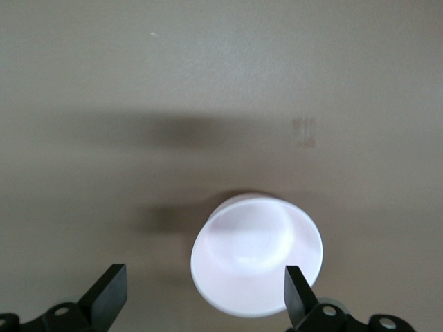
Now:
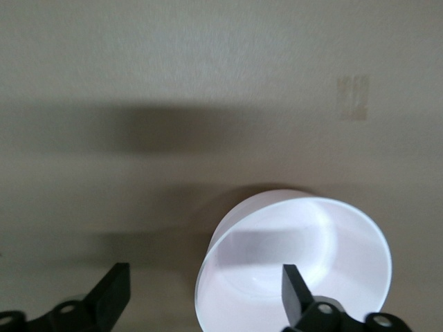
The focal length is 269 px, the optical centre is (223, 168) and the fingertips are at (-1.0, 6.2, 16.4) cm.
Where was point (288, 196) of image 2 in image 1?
[261, 196]
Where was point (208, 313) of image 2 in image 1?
[200, 271]
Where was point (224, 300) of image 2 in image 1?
[212, 267]
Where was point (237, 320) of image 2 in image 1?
[220, 281]
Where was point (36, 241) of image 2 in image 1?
[90, 212]
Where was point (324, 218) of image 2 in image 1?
[284, 216]
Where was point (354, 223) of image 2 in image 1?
[303, 223]
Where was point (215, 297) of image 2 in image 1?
[206, 264]
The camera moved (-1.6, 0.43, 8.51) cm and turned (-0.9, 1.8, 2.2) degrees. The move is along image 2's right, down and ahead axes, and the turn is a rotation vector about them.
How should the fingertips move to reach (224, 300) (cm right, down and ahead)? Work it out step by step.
In image 1: (212, 267)
Lens distortion: small
With the camera's turn undone = (212, 267) rotated by (0.9, -1.8, -2.2) degrees = (207, 263)
Parallax in y = 263 - 300 = -37 px
Pixels from centre = 263 - 168 = 95 px
Depth = (focal length * move down - pixels from centre * move ahead) / parallax = (269 * 0.43 - 95 * 8.51) / (-37) = (115.67 - 808.45) / (-37) = -692.78 / (-37) = 18.7 cm
Right of the camera = (x - centre x) * depth / focal length = (224 - 223) * 18.7 / 269 = 0.1 cm
Down from the camera = (y - centre y) * depth / focal length = (300 - 168) * 18.7 / 269 = 9.2 cm
From the fingertips = (right, down, depth) - fingertips = (0.1, 9.2, 18.7) - (-1.0, 6.2, 16.4) = (1.1, 3.0, 2.3) cm
Would the fingertips close on that exact spot? no
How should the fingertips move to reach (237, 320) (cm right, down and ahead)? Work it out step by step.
In image 1: (220, 281)
Lens distortion: small
With the camera's turn undone = (220, 281) rotated by (0.9, -1.8, -2.2) degrees = (216, 276)
Parallax in y = 276 - 320 = -44 px
Pixels from centre = 276 - 168 = 108 px
Depth = (focal length * move down - pixels from centre * move ahead) / parallax = (269 * 0.43 - 108 * 8.51) / (-44) = (115.67 - 919.08) / (-44) = -803.41 / (-44) = 18.3 cm
Right of the camera = (x - centre x) * depth / focal length = (237 - 223) * 18.3 / 269 = 1.0 cm
Down from the camera = (y - centre y) * depth / focal length = (320 - 168) * 18.3 / 269 = 10.3 cm
From the fingertips = (right, down, depth) - fingertips = (1.0, 10.3, 18.3) - (-1.0, 6.2, 16.4) = (2.0, 4.1, 1.9) cm
Would the fingertips close on that exact spot? no
